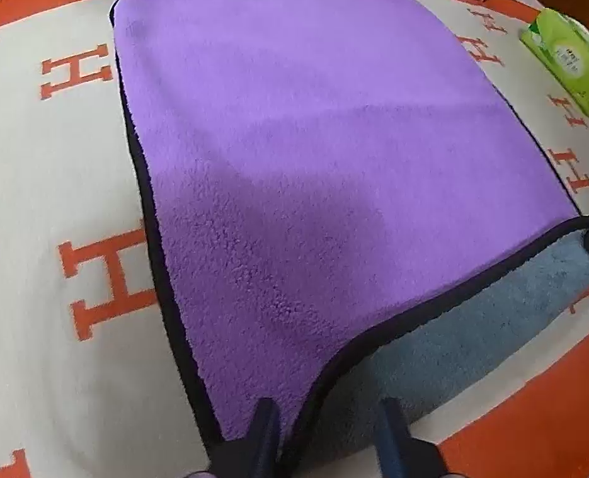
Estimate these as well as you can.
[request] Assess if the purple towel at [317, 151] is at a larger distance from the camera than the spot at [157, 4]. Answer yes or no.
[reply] no
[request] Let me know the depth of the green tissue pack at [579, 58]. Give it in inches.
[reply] approx. 12.6 in
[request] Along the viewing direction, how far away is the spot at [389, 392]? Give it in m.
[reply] approx. 0.141 m
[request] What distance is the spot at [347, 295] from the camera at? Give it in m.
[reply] approx. 0.163 m
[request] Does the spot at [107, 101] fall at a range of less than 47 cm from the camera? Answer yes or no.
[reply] yes
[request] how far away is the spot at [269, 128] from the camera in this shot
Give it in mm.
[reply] approx. 197 mm
